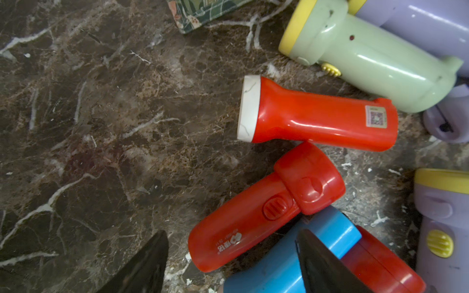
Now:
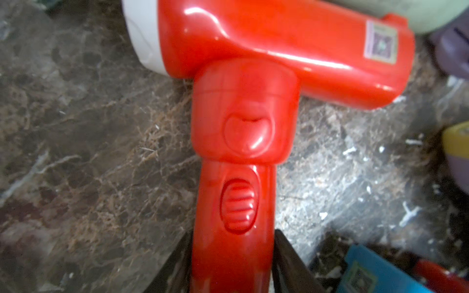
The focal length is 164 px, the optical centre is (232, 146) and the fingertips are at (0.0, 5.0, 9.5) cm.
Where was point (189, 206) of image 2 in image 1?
[234, 168]
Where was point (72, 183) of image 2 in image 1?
[170, 134]
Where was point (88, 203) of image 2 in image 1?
[177, 148]
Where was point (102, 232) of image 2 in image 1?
[179, 167]
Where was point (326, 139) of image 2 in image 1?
[332, 152]
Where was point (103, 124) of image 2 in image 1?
[197, 105]
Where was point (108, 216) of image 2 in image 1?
[186, 159]
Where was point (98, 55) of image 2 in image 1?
[204, 65]
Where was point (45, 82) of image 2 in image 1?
[172, 73]
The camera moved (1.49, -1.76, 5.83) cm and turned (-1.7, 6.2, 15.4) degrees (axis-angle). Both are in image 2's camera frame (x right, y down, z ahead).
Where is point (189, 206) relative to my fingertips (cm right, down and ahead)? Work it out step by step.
In image 1: (234, 168)
Lens distortion: small
With the camera's turn undone = (234, 168) rotated by (1.7, -6.2, -15.4) degrees = (222, 164)
Parallax in y = 164 - 206 = -42 px
Pixels from centre = 164 - 146 = 18 px
Depth = (focal length * move down - pixels from centre * move ahead) / parallax = (164 * (-1.76) - 18 * 5.83) / (-42) = (-288.64 - 104.94) / (-42) = -393.58 / (-42) = 9.4 cm
Right of the camera ≈ -2.4 cm
Down from the camera ≈ 3.2 cm
Offset = (right, down, depth) - fingertips = (-2.4, 3.2, 9.4) - (0.0, 5.0, 9.5) = (-2.4, -1.8, -0.1) cm
Is that point where the fingertips would close? maybe
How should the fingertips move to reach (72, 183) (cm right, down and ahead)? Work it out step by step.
In image 1: (170, 134)
Lens distortion: small
With the camera's turn undone = (170, 134) rotated by (1.7, -6.2, -15.4) degrees = (147, 149)
Parallax in x = 147 - 72 = 75 px
Pixels from centre = 147 - 232 = -85 px
Depth = (focal length * move right - pixels from centre * move ahead) / parallax = (164 * 1.49 - (-85) * 5.83) / 75 = (244.36 - (-495.55)) / 75 = 739.91 / 75 = 9.9 cm
Right of the camera = (x - centre x) * depth / focal length = (72 - 232) * 9.9 / 164 = -9.7 cm
Down from the camera = (y - centre y) * depth / focal length = (183 - 146) * 9.9 / 164 = 2.2 cm
Offset = (right, down, depth) - fingertips = (-9.7, 2.2, 9.9) - (0.0, 5.0, 9.5) = (-9.7, -2.8, 0.4) cm
Is that point where the fingertips would close? no
